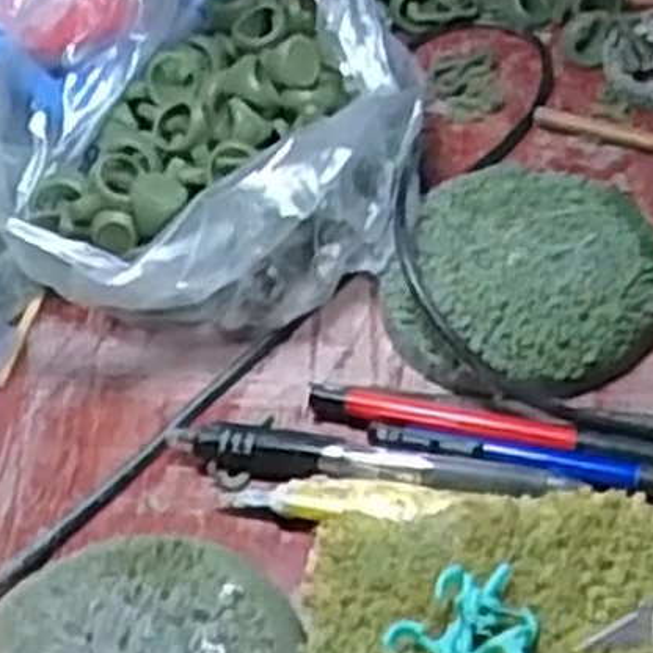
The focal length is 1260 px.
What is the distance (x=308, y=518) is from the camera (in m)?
0.423

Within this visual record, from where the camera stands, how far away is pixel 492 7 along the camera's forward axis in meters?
0.588

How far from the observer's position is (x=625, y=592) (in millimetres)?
355

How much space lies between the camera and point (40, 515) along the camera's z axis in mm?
451

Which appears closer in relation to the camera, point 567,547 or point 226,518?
point 567,547

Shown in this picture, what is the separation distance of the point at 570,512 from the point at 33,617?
0.161m

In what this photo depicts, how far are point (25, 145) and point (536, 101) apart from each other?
0.214 m

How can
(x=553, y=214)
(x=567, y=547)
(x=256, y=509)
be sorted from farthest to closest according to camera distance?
(x=553, y=214) > (x=256, y=509) > (x=567, y=547)

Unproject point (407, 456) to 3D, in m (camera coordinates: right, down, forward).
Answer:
(0.028, 0.044, 0.429)

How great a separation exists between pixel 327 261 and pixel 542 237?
8.1cm

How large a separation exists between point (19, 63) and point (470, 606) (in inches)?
12.05

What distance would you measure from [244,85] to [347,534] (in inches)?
7.88

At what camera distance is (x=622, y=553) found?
36.3 cm

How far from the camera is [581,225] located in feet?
1.539

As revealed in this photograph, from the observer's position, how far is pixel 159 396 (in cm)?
47.4

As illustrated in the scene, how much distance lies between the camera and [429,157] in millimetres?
541

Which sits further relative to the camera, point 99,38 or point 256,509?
point 99,38

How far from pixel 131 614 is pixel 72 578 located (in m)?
0.024

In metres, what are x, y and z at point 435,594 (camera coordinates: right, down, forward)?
(0.031, 0.075, 0.351)

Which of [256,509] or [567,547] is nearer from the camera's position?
[567,547]

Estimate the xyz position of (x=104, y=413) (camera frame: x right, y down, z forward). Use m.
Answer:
(-0.081, 0.032, 0.473)

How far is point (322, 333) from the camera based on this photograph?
1.594 ft

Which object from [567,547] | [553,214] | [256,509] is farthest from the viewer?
[553,214]
